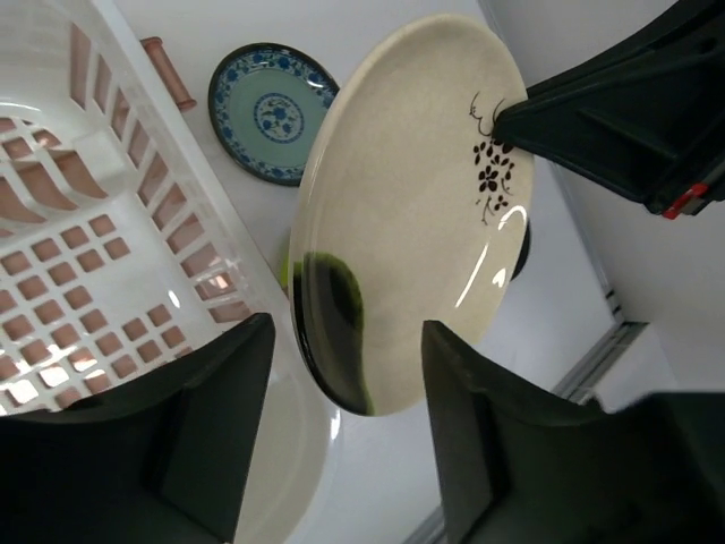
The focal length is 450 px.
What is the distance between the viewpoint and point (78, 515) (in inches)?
2.22

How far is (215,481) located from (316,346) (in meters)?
0.053

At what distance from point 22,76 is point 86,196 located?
0.095m

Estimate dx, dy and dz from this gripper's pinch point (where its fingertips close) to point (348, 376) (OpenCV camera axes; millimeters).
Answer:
(1, 20, 13)

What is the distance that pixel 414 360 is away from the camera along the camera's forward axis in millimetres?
195

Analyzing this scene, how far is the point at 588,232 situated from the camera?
2.265ft

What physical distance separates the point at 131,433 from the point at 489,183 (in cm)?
18.6

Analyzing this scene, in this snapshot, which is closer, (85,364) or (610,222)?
(85,364)

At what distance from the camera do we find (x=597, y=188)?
68.1cm

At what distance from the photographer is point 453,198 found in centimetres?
20.3

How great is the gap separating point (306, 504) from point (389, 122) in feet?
0.740

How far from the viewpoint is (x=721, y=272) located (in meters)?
0.617

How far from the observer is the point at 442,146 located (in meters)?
0.186

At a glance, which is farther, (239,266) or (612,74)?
(239,266)

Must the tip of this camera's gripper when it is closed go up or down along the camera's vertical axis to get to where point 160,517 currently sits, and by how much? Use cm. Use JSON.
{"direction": "down", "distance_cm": 2.4}

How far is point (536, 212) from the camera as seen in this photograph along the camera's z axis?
0.637 meters

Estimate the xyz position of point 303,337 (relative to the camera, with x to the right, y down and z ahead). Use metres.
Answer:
(-0.018, 0.018, 0.135)

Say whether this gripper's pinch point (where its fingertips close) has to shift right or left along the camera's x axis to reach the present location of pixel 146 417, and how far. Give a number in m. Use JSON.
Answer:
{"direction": "left", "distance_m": 0.027}

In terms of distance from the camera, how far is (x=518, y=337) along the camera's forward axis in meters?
0.591

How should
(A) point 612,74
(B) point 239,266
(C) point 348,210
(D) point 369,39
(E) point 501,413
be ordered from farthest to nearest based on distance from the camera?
(D) point 369,39
(B) point 239,266
(A) point 612,74
(C) point 348,210
(E) point 501,413

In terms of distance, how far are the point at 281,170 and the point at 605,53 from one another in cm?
32.4

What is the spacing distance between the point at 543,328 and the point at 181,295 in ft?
1.548

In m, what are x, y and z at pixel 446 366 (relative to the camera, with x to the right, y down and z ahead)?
(0.019, 0.021, 0.103)

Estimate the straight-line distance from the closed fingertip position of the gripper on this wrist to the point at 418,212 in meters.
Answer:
0.068

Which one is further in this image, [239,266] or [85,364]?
[85,364]

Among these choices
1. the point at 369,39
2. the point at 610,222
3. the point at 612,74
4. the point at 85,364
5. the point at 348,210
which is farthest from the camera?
the point at 610,222

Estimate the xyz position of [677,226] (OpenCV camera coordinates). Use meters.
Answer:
(0.452, -0.071, 0.630)
